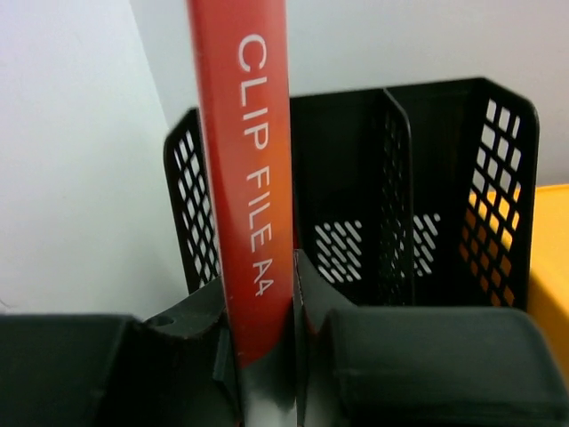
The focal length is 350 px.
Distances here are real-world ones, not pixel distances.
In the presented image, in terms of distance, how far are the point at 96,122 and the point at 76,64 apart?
0.061m

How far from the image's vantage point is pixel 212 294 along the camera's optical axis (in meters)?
0.095

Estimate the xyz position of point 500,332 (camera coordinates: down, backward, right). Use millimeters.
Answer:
(11, -32, 20)

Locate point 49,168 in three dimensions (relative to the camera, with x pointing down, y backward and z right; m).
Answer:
(-0.049, -0.339, -0.235)

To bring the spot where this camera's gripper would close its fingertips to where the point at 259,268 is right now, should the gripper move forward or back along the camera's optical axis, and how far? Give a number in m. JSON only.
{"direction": "back", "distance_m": 0.073}

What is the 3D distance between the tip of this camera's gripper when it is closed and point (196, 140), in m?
0.179

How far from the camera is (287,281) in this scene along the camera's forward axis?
0.271ft

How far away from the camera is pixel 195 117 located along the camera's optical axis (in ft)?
0.958

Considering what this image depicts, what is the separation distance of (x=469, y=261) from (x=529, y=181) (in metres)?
0.122

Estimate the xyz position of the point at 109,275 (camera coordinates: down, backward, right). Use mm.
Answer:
(69, -415, -213)

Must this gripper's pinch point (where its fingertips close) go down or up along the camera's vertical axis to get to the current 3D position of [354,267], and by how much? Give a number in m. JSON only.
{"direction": "down", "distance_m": 0.039}

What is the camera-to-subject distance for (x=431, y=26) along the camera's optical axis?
0.356 meters

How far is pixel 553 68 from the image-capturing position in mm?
352

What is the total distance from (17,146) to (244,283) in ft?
1.107

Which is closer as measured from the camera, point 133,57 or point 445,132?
point 445,132

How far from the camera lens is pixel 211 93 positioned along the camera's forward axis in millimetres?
56

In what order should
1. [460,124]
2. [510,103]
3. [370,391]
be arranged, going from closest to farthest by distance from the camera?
[370,391], [510,103], [460,124]

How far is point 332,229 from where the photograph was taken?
0.368 m

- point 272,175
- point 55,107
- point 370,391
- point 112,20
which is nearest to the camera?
point 370,391

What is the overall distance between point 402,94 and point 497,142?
8.3cm

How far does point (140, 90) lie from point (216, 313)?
0.450 m

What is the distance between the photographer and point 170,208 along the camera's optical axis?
53.5 centimetres

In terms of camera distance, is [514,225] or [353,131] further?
[353,131]

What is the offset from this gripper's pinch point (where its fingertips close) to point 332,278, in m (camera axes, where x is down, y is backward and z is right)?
(0.055, -0.262, 0.059)

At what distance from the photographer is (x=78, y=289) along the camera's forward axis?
0.372 meters

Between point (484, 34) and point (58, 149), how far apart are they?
449mm

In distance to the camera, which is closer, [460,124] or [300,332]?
[300,332]
